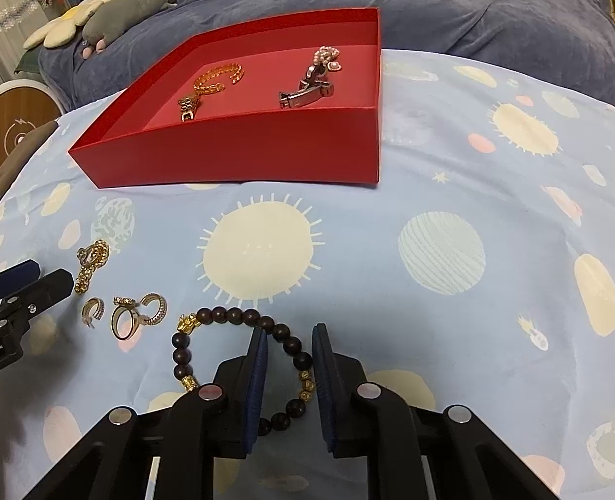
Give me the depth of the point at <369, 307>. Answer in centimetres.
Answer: ~13.0 cm
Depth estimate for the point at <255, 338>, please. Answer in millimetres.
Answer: ~109 mm
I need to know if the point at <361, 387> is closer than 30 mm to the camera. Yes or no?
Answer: no
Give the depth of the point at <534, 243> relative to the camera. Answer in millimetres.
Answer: ~130 mm
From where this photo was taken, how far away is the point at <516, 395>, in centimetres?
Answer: ~9.5 cm
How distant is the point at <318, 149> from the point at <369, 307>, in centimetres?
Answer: ~8.3 cm
